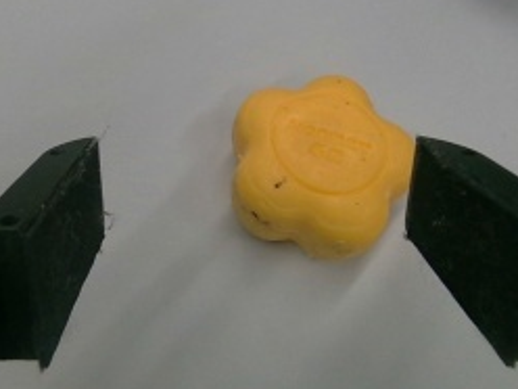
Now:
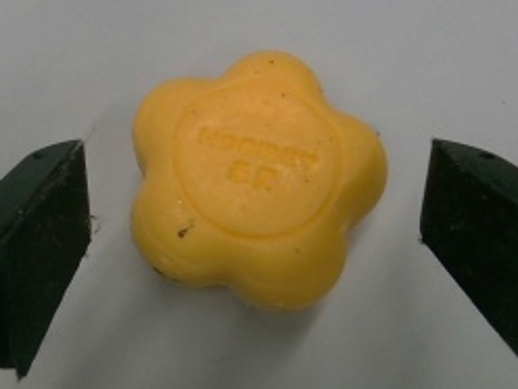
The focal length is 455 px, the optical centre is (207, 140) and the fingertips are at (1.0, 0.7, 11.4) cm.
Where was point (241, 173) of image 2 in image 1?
[318, 151]
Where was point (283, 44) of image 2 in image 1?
[342, 73]
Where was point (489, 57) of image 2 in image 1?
[494, 100]
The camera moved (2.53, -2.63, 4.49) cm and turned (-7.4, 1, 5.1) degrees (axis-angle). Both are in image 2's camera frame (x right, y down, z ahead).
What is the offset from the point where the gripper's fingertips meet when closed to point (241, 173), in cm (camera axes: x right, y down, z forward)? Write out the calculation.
Same point in image 1: (318, 151)
Lens distortion: small
With the camera's turn undone = (318, 151) rotated by (7.4, -1, -5.1) degrees = (308, 83)
Parallax in y = 83 - 173 = -90 px
Pixels from centre = 83 - 140 = -57 px
Depth = (focal length · move down - pixels from centre · move ahead) / parallax = (455 · (-2.63) - (-57) · 4.49) / (-90) = (-1196.65 - (-255.93)) / (-90) = -940.72 / (-90) = 10.5 cm
Right of the camera = (x - centre x) · depth / focal length = (241 - 207) · 10.5 / 455 = 0.8 cm
Down from the camera = (y - centre y) · depth / focal length = (173 - 140) · 10.5 / 455 = 0.8 cm
From the fingertips = (right, down, depth) - fingertips = (0.8, 0.8, 10.5) - (1.0, 0.7, 11.4) = (-0.2, 0.1, -0.9) cm
Between the fingers? yes
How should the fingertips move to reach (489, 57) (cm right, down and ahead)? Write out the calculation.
Same point in image 1: (494, 100)
Lens distortion: small
With the camera's turn undone = (494, 100) rotated by (7.4, -1, -5.1) degrees = (482, 15)
Parallax in y = 15 - 57 = -42 px
Pixels from centre = 15 - 140 = -125 px
Depth = (focal length · move down - pixels from centre · move ahead) / parallax = (455 · (-2.63) - (-125) · 4.49) / (-42) = (-1196.65 - (-561.25)) / (-42) = -635.4 / (-42) = 15.1 cm
Right of the camera = (x - centre x) · depth / focal length = (489 - 207) · 15.1 / 455 = 9.4 cm
Down from the camera = (y - centre y) · depth / focal length = (57 - 140) · 15.1 / 455 = -2.8 cm
From the fingertips = (right, down, depth) - fingertips = (9.4, -2.8, 15.1) - (1.0, 0.7, 11.4) = (8.4, -3.5, 3.7) cm
Between the fingers? no
